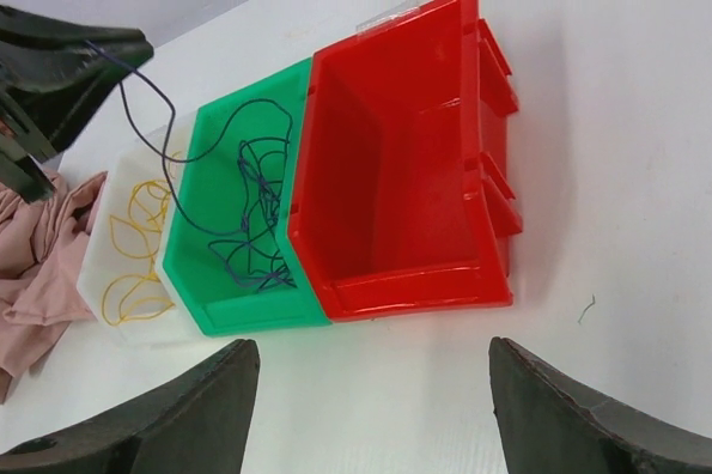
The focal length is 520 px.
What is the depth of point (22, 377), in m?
0.605
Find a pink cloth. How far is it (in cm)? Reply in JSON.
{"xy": [20, 269], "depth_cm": 60.1}
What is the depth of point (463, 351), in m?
0.310
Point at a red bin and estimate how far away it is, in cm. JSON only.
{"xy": [405, 218], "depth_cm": 36.5}
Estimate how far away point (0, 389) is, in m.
0.603
